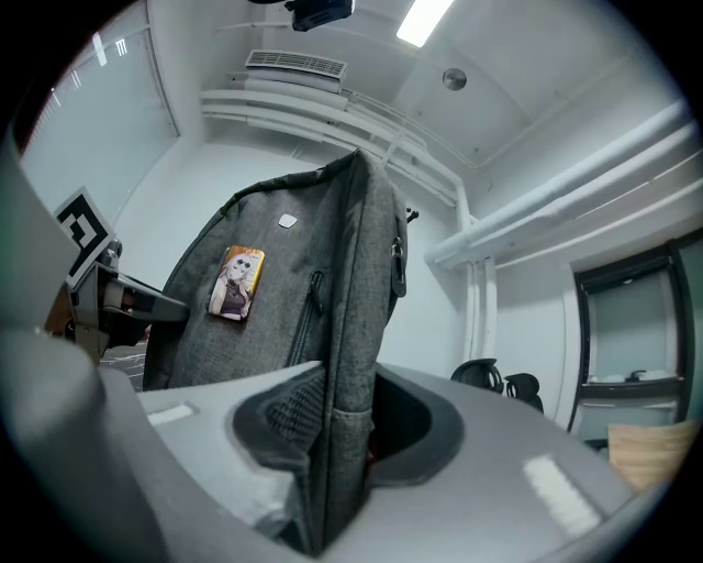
What depth does the camera see the point at (486, 384) at (centimetres)? Answer: Approximately 54.6 centimetres.
From where this photo was taken, how far away is the point at (275, 157) (centimetres)? Answer: About 133.6 centimetres from the camera.
Estimate how far from the lens the point at (302, 128) is. [centimetres] Answer: Approximately 117.9 centimetres.
How far are the point at (408, 130) and the point at (272, 190) from each other (centimetres)? Answer: Best guess: 185.6 centimetres.
Is the point at (204, 355) nearer to the camera than the point at (272, 190), or the other way round? Answer: the point at (204, 355)
camera to the point at (408, 130) distance pls
[centimetres] Answer: The camera is 128.3 centimetres from the point at (408, 130).
